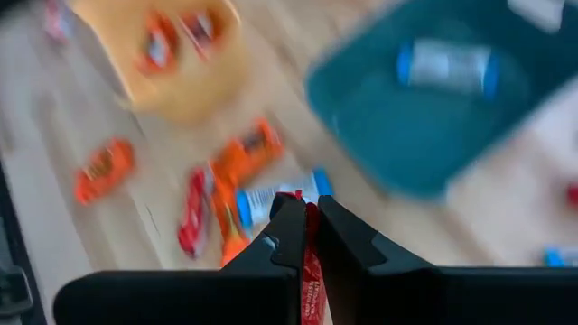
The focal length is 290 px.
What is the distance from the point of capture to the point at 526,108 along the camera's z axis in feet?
0.813

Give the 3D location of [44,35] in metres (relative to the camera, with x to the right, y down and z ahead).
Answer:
(-0.366, -0.187, 0.437)

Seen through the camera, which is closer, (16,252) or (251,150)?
(251,150)

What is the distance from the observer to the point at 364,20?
331 millimetres

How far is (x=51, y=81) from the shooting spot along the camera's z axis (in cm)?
40.8

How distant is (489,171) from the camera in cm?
26.3

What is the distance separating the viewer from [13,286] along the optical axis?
0.990ft

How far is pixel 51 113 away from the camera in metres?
0.391

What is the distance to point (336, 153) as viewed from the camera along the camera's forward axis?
296 mm

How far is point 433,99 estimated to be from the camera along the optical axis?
0.288 metres

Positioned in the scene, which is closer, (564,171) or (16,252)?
(564,171)

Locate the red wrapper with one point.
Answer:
(311, 262)

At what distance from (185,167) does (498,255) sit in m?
0.312

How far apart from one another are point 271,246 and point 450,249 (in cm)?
24.3

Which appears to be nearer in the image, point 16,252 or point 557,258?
point 557,258

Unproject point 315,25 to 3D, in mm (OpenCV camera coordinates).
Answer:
(33, -158, 343)

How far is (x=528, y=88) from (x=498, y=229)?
13.0 centimetres

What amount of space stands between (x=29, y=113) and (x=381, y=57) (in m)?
0.464
